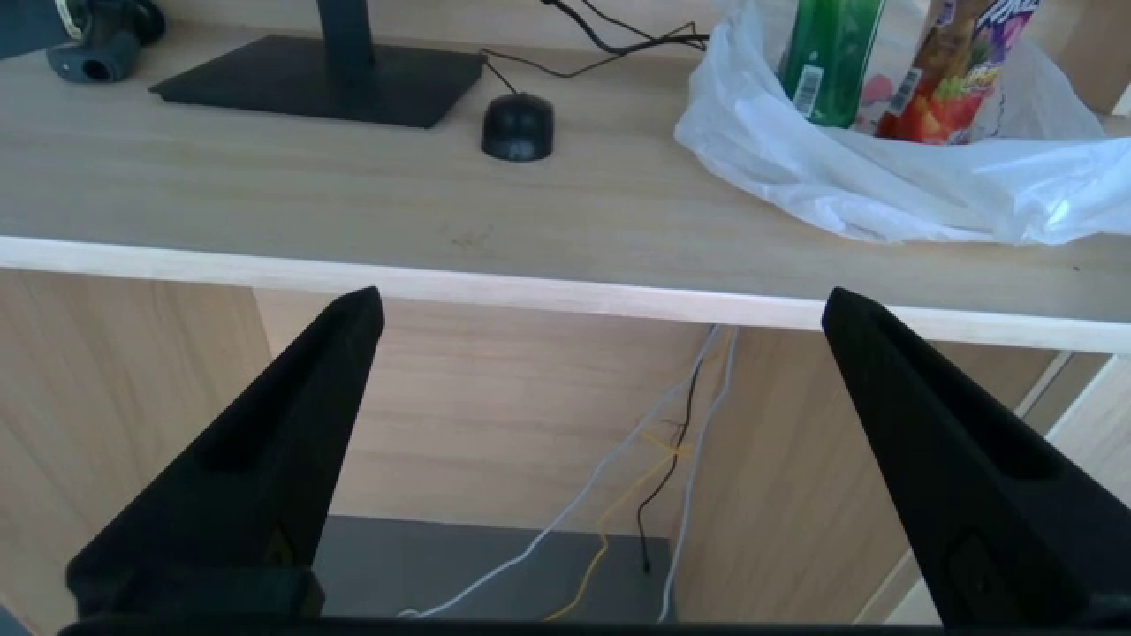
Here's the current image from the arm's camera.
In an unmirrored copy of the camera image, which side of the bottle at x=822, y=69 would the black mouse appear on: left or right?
left

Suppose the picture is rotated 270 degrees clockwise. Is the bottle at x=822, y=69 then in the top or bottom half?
top

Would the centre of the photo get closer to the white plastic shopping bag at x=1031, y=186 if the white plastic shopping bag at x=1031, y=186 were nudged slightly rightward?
no

